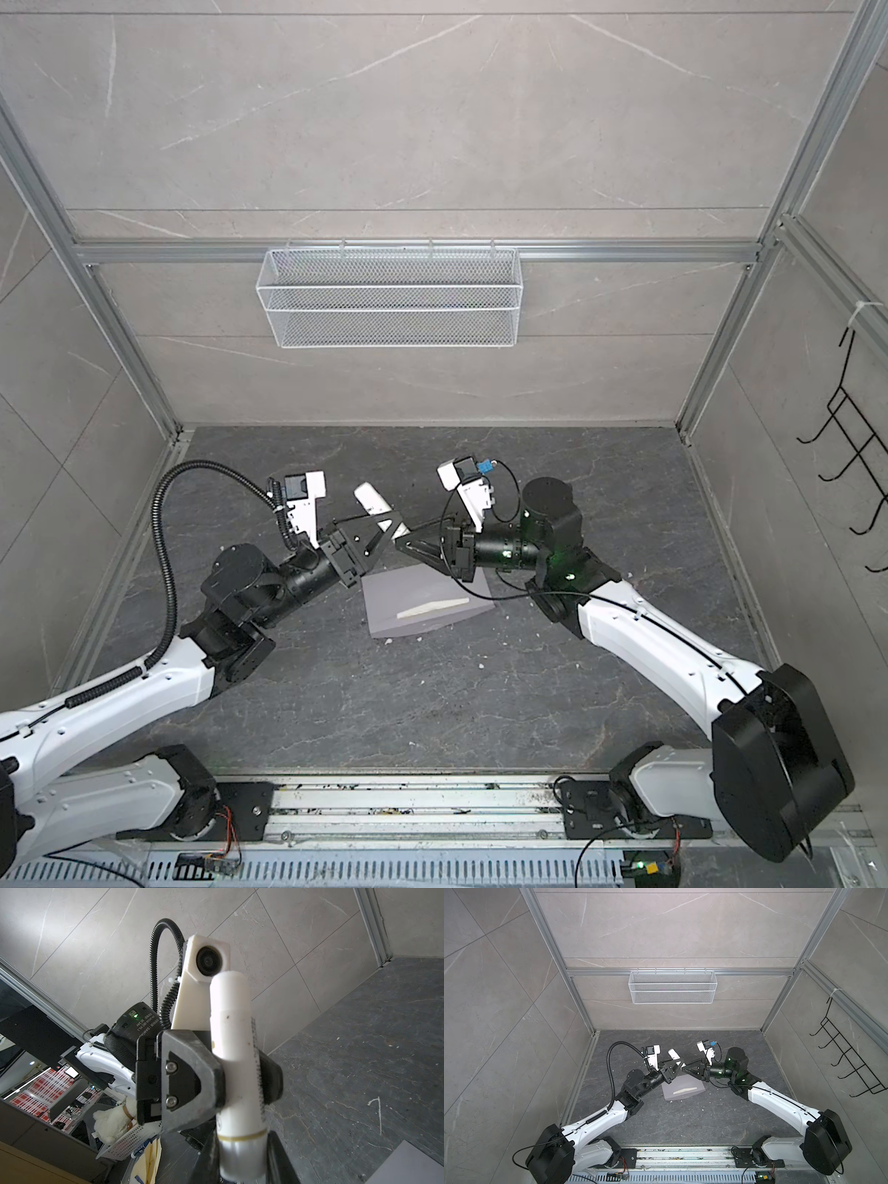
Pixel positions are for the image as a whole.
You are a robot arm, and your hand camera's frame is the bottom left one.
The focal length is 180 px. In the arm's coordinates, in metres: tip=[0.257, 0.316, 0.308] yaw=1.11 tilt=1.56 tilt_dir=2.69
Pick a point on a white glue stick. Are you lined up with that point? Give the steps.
White glue stick: at (232, 1031)
Going straight down, the gripper lands at: (242, 1139)
Error right in the image ≈ 0.024 m, after correcting for the viewing angle (in raw pixels, the point is left of the landing spot)
Error up in the image ≈ 0.019 m
Image right, in the arm's axes = (cos(yaw), sin(yaw)) = (cos(1.11), sin(1.11)) = (0.445, 0.896)
Image up, in the arm's axes = (-sin(yaw), cos(yaw)) = (-0.896, 0.445)
Move = error right · image right + error up · image up = 0.024 · (0.445, 0.896) + 0.019 · (-0.896, 0.445) = (-0.006, 0.030) m
Goal = tip + move = (0.257, 0.316) + (-0.006, 0.030) = (0.251, 0.346) m
Distance to move = √((-0.006)² + 0.030²) = 0.031 m
Lined up (within 0.02 m)? 0.031 ≥ 0.02, so no
